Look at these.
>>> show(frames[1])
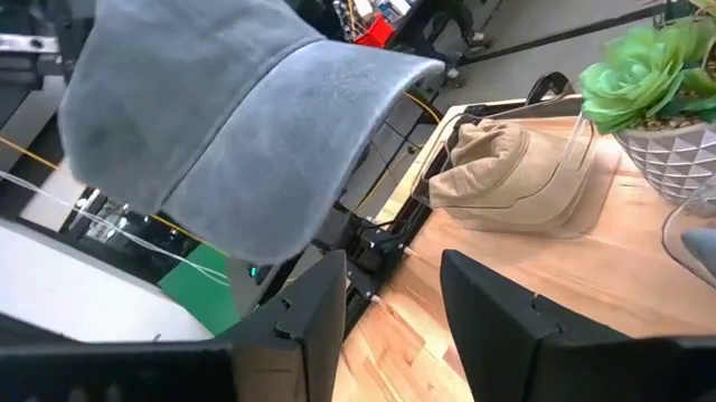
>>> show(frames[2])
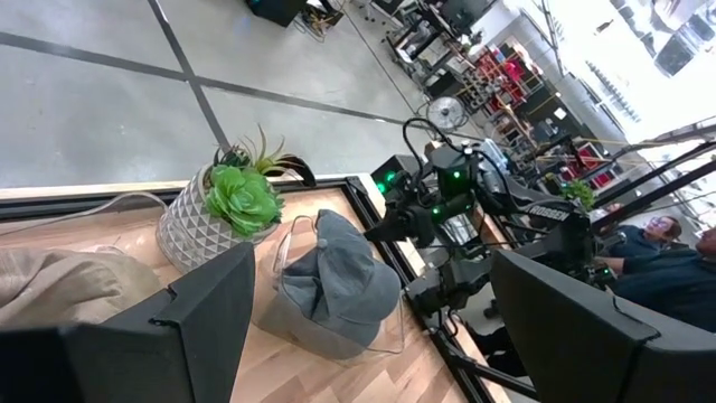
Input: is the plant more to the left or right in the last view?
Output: left
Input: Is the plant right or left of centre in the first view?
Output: right
